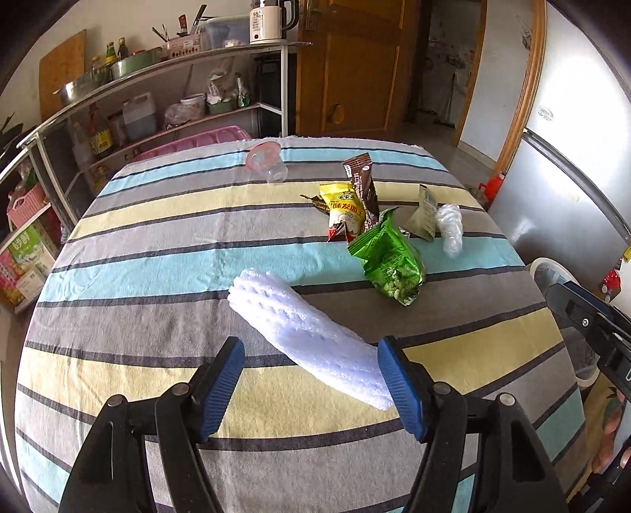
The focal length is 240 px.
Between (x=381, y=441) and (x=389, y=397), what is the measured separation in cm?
3.0

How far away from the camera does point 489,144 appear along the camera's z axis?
1.631 meters

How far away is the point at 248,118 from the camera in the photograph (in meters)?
1.081

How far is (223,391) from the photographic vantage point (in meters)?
0.083

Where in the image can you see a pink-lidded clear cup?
(268, 161)

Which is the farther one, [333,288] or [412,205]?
[412,205]

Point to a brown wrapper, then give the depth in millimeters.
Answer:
(361, 182), 197 millimeters

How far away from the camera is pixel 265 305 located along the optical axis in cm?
13.6

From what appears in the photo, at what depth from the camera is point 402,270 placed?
168 mm

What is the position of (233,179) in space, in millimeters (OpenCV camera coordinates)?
(-99, -120, 272)

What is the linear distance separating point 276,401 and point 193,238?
0.160 m

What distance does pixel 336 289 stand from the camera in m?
0.179

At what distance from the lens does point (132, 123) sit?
2.277 feet

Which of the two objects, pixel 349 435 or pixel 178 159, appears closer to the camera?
pixel 349 435

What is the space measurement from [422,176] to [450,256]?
0.558 ft

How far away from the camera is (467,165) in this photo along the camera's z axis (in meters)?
1.674

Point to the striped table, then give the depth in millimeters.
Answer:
[157, 245], 199 millimeters

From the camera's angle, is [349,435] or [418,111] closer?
[349,435]

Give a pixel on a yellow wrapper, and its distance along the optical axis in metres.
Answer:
(343, 208), 0.196 metres

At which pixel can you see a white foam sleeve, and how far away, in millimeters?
[308, 336], 127 millimeters

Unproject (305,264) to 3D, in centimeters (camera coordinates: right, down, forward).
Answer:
(-0.7, -1.0, 19.2)

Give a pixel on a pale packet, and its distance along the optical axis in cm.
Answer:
(426, 213), 22.3 cm

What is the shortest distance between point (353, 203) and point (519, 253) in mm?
762
